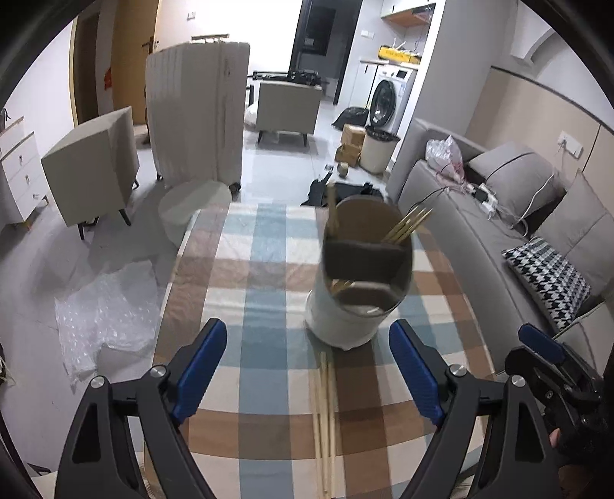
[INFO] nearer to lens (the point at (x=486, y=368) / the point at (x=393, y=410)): The point at (x=393, y=410)
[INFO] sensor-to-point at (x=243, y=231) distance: 44.8 cm
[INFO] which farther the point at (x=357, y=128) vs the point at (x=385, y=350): The point at (x=357, y=128)
